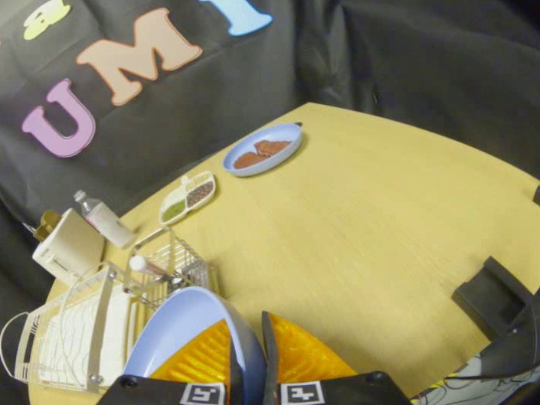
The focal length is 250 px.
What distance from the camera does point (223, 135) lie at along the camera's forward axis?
813mm

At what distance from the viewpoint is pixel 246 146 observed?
60.8cm

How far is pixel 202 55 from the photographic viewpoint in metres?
0.65

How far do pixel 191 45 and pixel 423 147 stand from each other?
739 millimetres

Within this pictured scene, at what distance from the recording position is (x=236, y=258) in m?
0.35

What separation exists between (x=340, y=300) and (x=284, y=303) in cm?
6.4

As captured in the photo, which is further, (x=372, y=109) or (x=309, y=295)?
(x=372, y=109)

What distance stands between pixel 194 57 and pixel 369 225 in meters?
0.76

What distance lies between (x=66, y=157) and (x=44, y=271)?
1.802 ft

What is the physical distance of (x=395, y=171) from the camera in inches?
13.51

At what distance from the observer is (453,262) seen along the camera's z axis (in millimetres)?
202

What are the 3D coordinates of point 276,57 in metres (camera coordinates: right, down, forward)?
(0.029, -0.541, 0.681)

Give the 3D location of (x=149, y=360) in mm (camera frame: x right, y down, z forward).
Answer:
(-121, 183, 184)

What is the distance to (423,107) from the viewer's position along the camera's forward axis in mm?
690

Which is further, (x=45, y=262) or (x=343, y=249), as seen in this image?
(x=45, y=262)

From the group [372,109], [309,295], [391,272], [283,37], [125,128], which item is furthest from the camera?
[372,109]

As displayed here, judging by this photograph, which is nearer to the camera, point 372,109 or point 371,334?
point 371,334

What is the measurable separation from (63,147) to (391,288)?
106.2cm

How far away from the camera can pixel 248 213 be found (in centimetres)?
42.0

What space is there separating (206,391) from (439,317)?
0.22 m

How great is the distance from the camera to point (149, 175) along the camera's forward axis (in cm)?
83.9

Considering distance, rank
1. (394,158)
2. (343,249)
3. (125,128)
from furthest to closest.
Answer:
1. (125,128)
2. (394,158)
3. (343,249)

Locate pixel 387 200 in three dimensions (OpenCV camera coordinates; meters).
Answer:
(0.158, -0.006, 0.310)
